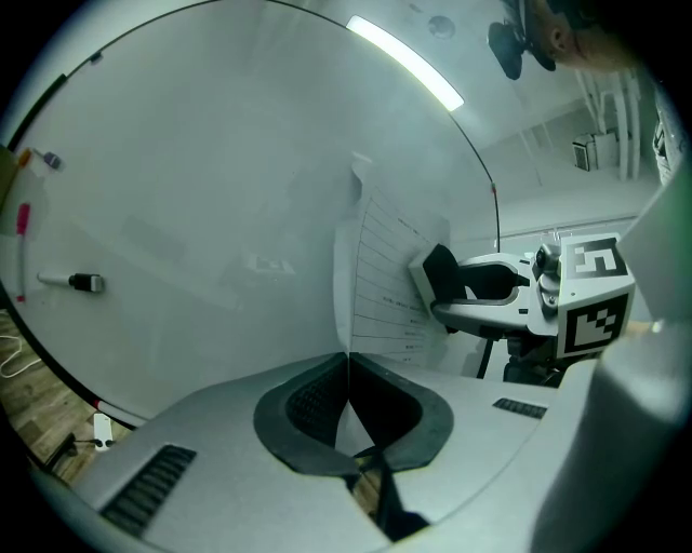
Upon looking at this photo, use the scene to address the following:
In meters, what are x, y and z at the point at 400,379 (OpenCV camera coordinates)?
(0.027, 0.051, 0.070)

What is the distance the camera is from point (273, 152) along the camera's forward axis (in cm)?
11.9

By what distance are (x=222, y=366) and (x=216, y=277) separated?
0.068m

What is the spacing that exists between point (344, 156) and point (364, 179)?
0.115ft

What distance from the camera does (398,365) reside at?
8.5cm

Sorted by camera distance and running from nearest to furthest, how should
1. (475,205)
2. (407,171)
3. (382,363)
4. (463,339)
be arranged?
(382,363) < (407,171) < (463,339) < (475,205)

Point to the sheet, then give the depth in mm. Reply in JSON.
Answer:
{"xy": [378, 282], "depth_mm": 156}

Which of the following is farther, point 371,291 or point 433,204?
point 433,204

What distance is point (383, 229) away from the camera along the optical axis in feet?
0.533

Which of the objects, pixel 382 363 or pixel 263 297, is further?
pixel 263 297

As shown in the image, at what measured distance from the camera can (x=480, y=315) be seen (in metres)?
0.126

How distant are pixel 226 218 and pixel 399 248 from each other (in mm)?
165

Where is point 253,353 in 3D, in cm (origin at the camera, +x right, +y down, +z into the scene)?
(-7.1, 6.1, 11.0)

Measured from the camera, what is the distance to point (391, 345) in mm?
160

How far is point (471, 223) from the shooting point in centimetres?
31.2

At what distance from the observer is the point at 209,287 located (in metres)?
0.098

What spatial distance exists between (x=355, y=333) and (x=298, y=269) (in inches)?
2.99

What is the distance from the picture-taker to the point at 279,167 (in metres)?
0.122
